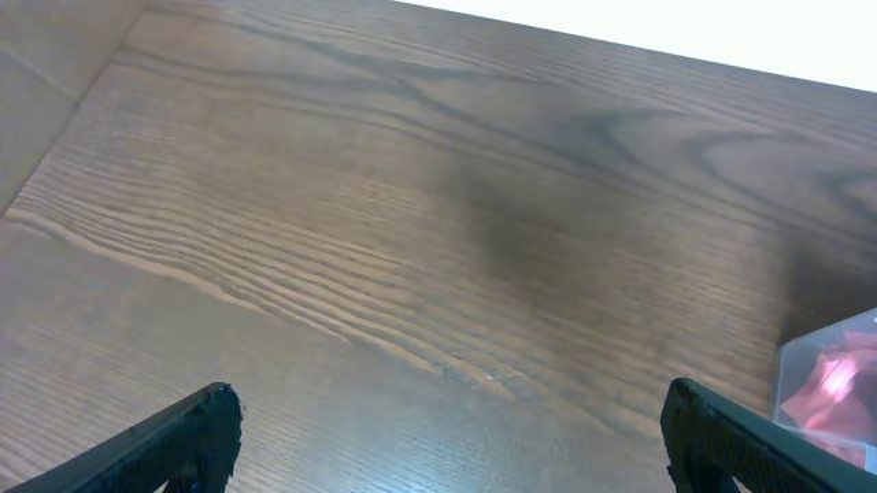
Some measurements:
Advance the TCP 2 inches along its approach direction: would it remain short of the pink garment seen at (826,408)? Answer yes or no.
yes
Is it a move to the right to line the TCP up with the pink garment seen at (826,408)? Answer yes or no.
yes
